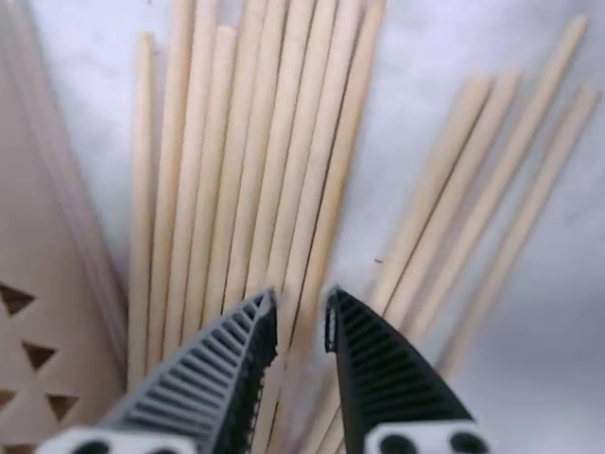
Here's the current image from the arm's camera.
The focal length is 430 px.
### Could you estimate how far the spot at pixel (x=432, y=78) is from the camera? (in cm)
About 11.1 cm.

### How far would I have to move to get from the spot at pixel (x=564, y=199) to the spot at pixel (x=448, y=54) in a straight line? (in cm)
~5.1 cm

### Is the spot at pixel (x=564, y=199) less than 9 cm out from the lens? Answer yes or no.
No

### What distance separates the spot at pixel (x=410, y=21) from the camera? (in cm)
10.7 cm from the camera.

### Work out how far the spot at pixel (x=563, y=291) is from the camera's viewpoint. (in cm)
Depth: 12.8 cm.

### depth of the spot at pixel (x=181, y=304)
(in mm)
I'd estimate 138 mm.

